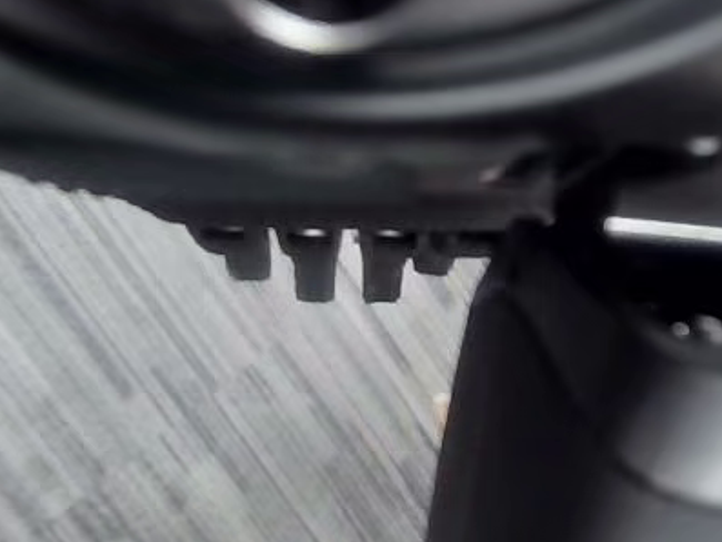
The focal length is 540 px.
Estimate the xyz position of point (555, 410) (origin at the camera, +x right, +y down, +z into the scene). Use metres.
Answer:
(0.017, 0.012, 0.047)

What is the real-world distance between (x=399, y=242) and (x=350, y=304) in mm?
606

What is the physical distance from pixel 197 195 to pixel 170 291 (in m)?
0.57

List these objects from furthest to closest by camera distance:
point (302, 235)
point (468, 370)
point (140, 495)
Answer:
point (140, 495)
point (302, 235)
point (468, 370)

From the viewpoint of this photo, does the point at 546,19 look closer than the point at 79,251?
Yes

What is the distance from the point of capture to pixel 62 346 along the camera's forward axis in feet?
1.75

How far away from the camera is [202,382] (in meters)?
0.60

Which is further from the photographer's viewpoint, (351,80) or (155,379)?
(155,379)

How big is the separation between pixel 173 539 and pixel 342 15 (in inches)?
24.86

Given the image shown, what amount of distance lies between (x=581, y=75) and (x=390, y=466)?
720 mm

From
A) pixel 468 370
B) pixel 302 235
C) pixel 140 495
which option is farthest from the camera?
pixel 140 495

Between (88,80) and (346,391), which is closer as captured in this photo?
(88,80)

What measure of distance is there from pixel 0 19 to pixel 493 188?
4.7 cm

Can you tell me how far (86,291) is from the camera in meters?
0.55

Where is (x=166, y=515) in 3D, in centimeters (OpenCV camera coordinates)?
(-20.3, 25.6, 56.2)

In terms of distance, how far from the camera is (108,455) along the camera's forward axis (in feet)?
1.78

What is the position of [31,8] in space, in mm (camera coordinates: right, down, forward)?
(-26, -21, 43)

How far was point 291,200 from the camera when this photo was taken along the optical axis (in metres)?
0.07

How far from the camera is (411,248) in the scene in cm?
11.1

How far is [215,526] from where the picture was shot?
586mm

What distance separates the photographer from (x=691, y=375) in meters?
0.04

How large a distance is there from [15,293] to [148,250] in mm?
130

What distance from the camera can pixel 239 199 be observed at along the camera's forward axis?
65 mm
